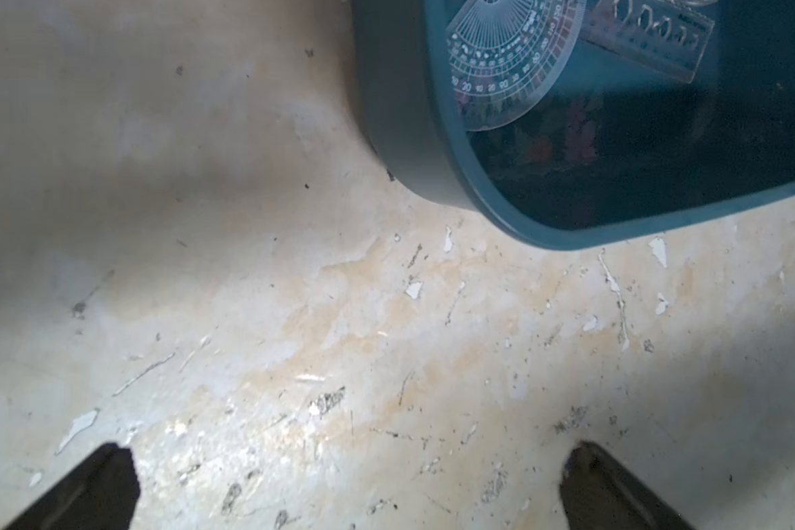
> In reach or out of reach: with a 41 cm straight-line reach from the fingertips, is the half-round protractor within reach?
yes
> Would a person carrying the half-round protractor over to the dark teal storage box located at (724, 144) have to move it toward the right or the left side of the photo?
right
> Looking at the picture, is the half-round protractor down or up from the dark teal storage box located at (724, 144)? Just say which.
up
